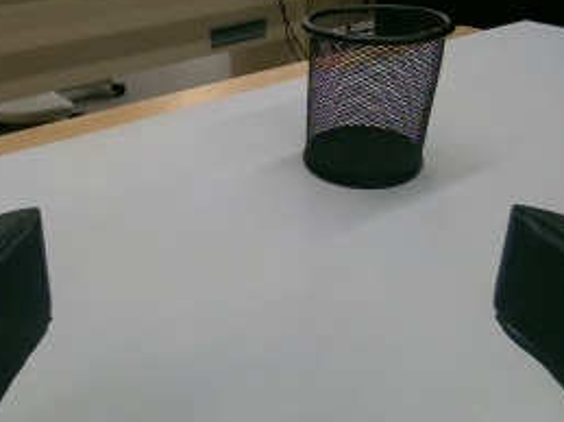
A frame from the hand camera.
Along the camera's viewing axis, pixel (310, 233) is 28 centimetres out.
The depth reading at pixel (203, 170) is 34 centimetres.
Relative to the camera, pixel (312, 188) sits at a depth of 32 centimetres.
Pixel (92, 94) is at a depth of 207 centimetres.
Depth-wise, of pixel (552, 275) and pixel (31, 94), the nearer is pixel (552, 275).
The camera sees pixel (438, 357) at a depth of 21 centimetres.
